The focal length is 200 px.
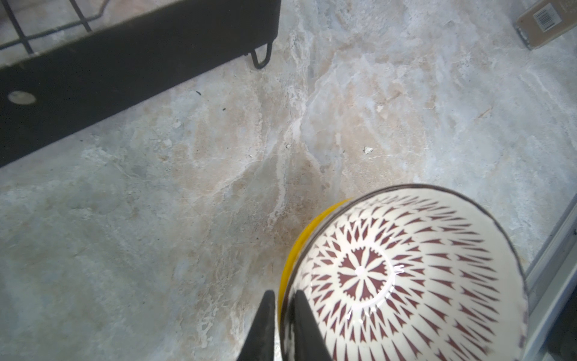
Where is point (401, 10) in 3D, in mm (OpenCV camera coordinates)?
(128, -176, 219)

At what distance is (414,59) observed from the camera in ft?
0.695

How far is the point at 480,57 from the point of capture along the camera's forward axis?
0.742 ft

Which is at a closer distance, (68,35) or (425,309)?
(425,309)

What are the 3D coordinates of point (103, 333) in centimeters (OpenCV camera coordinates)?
(-12.3, 9.5, 13.7)

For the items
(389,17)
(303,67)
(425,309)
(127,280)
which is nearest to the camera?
(425,309)

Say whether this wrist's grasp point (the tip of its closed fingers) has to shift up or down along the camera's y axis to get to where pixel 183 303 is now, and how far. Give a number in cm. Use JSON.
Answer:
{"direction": "down", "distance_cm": 3.0}

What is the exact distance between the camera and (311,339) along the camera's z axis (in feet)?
0.212

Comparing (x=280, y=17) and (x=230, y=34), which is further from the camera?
(x=280, y=17)

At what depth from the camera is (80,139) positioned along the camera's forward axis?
0.152 metres

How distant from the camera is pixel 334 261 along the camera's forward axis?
131mm

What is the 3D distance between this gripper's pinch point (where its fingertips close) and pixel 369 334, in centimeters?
7.4

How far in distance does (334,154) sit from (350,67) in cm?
8.5

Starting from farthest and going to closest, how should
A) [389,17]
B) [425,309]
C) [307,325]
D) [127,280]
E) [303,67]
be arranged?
1. [389,17]
2. [303,67]
3. [127,280]
4. [425,309]
5. [307,325]

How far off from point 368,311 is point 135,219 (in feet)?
0.573

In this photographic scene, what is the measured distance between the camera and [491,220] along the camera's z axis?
0.328ft

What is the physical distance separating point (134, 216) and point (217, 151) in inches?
2.95

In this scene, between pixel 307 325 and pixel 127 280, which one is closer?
pixel 307 325

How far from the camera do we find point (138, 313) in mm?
142

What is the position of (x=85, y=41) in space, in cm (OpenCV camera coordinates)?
(-9.0, -6.1, 9.2)

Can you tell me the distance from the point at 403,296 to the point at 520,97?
0.868 feet

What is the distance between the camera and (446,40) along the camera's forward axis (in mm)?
222

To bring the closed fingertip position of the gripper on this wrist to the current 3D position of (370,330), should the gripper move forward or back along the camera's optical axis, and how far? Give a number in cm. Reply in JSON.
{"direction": "forward", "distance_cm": 3.4}

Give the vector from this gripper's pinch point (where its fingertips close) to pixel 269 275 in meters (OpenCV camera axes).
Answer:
(-0.011, 0.015, 0.064)

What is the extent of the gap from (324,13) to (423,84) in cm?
12.2

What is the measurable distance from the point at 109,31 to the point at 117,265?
0.447 feet

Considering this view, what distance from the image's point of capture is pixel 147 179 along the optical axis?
15.6cm
